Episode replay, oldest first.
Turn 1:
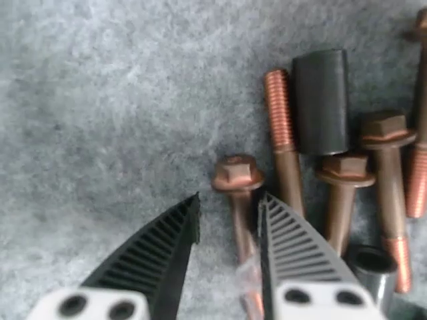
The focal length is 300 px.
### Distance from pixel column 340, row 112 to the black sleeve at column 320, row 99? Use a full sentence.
The 3D distance between the black sleeve at column 320, row 99 and pixel column 340, row 112 comes to 0.008 m.

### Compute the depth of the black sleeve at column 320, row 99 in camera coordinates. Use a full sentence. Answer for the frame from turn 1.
The camera sees the black sleeve at column 320, row 99 at a depth of 0.098 m.

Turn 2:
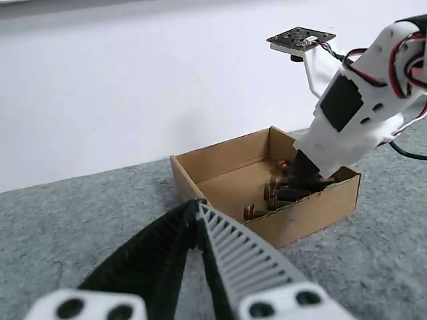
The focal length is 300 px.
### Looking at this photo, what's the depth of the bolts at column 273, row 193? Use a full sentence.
The camera sees the bolts at column 273, row 193 at a depth of 0.335 m.

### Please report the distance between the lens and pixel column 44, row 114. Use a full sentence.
Measured from the camera, pixel column 44, row 114 is 0.415 m away.

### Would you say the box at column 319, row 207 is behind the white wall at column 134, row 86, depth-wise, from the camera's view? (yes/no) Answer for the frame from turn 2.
no

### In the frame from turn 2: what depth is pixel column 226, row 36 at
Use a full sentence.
The camera sees pixel column 226, row 36 at a depth of 0.426 m.

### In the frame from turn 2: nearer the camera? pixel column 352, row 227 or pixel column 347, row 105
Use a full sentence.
In the comparison between pixel column 352, row 227 and pixel column 347, row 105, the closer to the camera is pixel column 347, row 105.

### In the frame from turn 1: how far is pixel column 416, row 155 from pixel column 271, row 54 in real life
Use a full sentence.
Pixel column 271, row 54 and pixel column 416, row 155 are 0.062 m apart.

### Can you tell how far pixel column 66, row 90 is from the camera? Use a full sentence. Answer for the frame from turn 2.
The distance from the camera to pixel column 66, row 90 is 0.409 m.

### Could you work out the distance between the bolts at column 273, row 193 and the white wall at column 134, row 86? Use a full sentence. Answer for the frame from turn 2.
The vector from the bolts at column 273, row 193 to the white wall at column 134, row 86 has a length of 0.246 m.

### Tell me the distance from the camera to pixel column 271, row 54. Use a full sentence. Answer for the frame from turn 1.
The camera's distance to pixel column 271, row 54 comes out to 0.110 m.

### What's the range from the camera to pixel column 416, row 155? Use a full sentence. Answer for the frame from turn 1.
The distance between the lens and pixel column 416, row 155 is 0.106 m.

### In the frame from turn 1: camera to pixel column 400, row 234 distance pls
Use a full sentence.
Looking through the camera, pixel column 400, row 234 is about 0.111 m away.

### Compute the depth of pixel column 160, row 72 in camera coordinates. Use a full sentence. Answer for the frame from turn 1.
Measured from the camera, pixel column 160, row 72 is 0.113 m away.

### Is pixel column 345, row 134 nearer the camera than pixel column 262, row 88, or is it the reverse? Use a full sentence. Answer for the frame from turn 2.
Of pixel column 345, row 134 and pixel column 262, row 88, the camera is closer to pixel column 345, row 134.

